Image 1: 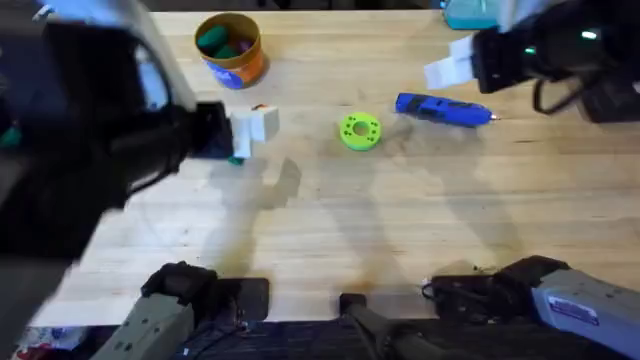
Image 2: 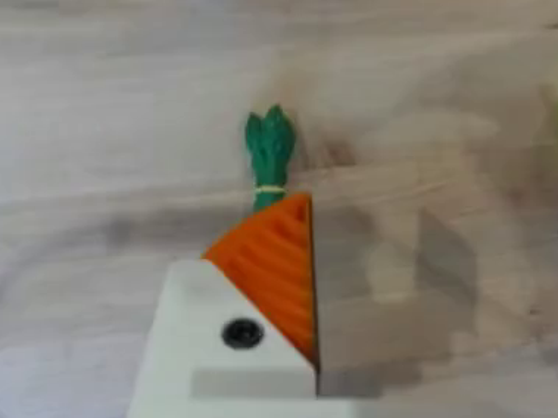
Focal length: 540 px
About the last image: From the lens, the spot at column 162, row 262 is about 35.5cm away.
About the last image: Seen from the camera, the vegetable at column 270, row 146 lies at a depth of 36.2cm.
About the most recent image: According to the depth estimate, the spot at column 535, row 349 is 36.5cm from the camera.
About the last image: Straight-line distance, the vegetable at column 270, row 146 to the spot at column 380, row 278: 11.8cm.
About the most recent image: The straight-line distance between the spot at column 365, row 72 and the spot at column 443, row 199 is 11.0cm.
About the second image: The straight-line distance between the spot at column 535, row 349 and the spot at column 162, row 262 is 26.4cm.
